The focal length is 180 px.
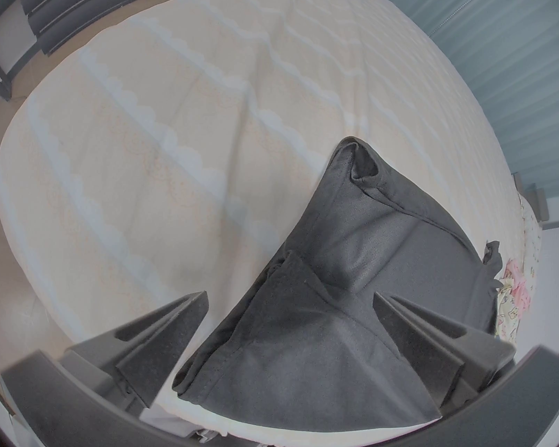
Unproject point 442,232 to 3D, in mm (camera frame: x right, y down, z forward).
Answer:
(220, 16, 191)

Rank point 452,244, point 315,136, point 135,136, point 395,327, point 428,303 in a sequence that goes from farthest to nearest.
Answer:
point 452,244 > point 428,303 > point 315,136 > point 135,136 > point 395,327

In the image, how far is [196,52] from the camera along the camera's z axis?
4.89 inches

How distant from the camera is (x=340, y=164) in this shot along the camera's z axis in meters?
0.136

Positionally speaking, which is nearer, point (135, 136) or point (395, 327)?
point (395, 327)

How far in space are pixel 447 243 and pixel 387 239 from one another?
141 millimetres

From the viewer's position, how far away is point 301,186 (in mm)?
140

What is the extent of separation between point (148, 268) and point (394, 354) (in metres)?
0.242

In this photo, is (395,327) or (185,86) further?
(185,86)

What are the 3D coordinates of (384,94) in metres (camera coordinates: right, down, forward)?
(0.146, -0.179, 0.191)

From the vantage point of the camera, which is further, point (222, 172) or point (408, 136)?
point (408, 136)

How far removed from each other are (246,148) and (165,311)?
11.7 centimetres

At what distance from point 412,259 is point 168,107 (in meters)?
0.275

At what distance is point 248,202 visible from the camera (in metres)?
0.127

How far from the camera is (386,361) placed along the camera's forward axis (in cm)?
14.5

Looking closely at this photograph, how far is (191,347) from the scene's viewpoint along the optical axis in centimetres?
10.7

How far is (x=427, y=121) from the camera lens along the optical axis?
217 millimetres

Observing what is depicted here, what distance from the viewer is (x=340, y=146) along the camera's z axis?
0.461 ft

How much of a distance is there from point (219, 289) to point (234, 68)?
19.2cm

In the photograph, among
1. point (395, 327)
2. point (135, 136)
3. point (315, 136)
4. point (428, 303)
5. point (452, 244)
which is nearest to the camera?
point (395, 327)

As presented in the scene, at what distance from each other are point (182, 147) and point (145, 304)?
113 millimetres

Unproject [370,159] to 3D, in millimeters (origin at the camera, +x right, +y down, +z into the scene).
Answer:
(68, -48, 121)

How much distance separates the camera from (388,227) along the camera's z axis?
0.154 metres
